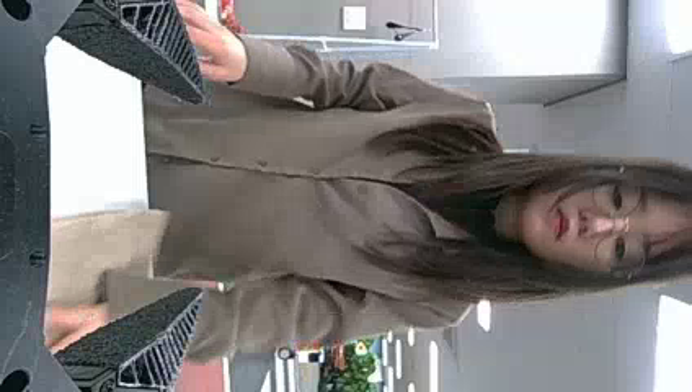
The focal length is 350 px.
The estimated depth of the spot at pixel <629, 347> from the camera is 2.0 m.
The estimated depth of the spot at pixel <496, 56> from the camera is 2.0 m.
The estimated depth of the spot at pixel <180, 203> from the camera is 0.6 m.
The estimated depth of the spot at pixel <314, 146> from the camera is 0.6 m.
